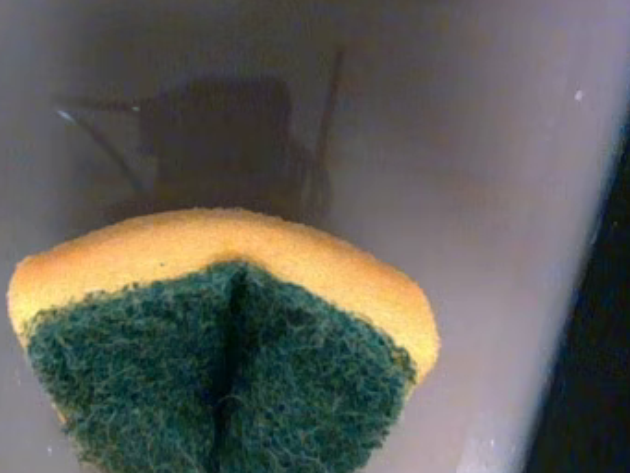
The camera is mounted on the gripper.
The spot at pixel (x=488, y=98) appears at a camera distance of 12.5 centimeters.
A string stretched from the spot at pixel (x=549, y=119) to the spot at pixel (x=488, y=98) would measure 1.3 centimeters.
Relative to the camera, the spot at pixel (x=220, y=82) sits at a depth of 11.5 centimeters.
